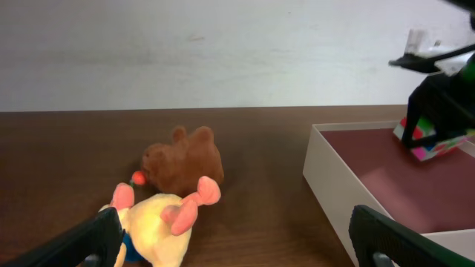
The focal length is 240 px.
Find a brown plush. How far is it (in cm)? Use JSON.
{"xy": [179, 162], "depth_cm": 32.3}
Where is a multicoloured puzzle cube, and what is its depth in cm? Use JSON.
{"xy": [424, 153], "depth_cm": 31.3}
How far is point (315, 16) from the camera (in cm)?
54.3
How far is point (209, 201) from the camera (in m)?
0.27
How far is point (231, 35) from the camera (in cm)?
54.6
